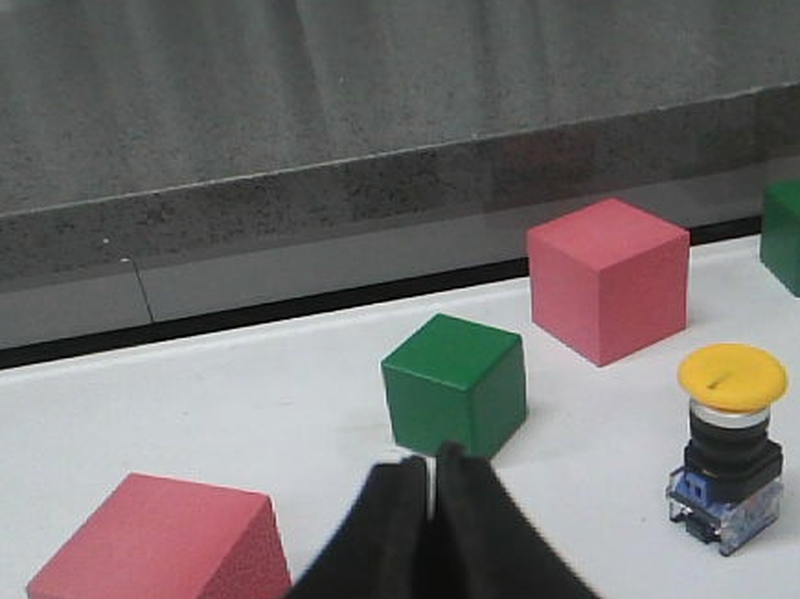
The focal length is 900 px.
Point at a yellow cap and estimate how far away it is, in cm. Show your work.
Position in the image: (723, 377)
Edge pixels: (679, 378), (786, 378)
Span in the image = 786 - 679 = 107 px
Real span: about 3.7 cm
Distance from the camera = focal length * real span / span in the image = 900 * 3.7 / 107 = 31.1 cm
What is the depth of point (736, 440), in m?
0.337
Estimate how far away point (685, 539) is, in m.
0.370
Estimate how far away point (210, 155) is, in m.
0.547
